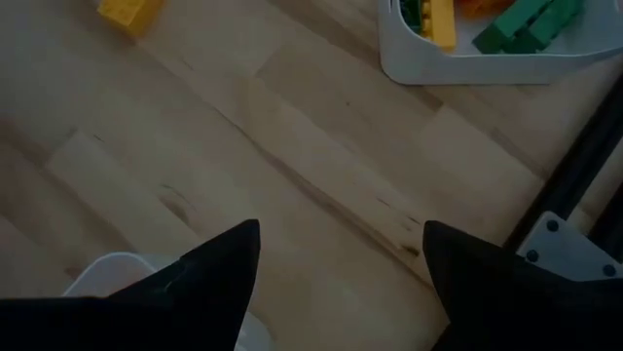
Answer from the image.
How much left-right adjustment before the fingers are lined up with the green block at 535,37? I'd say 17.5cm right.
How far should the hand move laterally to line up with the small yellow block at 130,14? 17.2cm left.
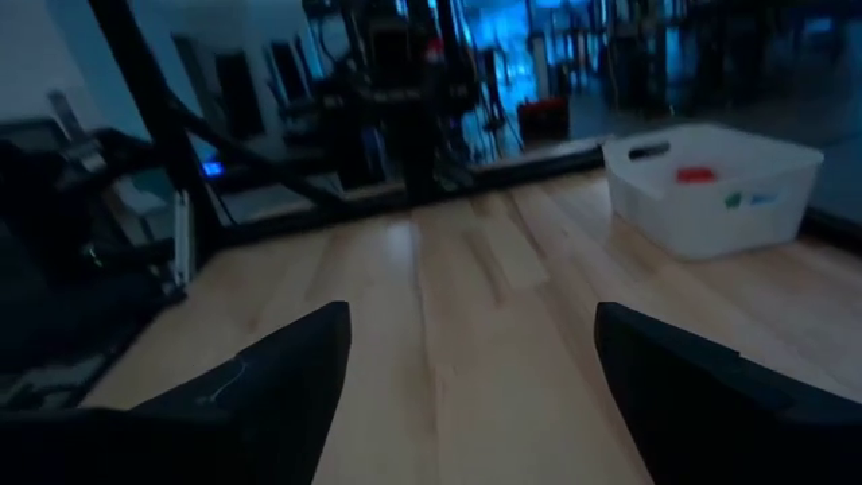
How much left-right adjustment before the fingers are lined up with the white plastic bin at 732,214? I'd say 26.1cm right.
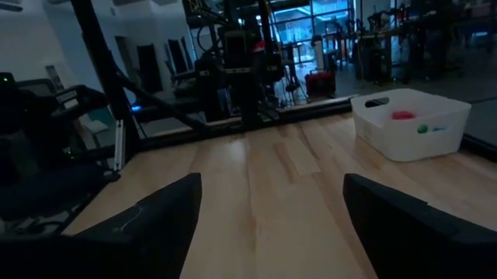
How much left-right adjustment before the fingers are lined up with the white plastic bin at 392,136? I'd say 23.0cm right.
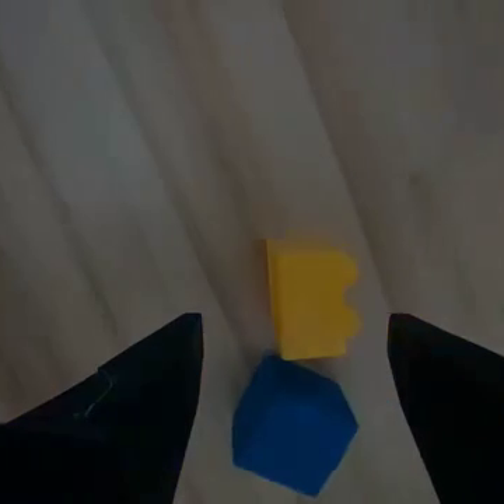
How much left-right adjustment before the fingers are lined up with the small yellow block at 312,272? I'd say 0.5cm right.
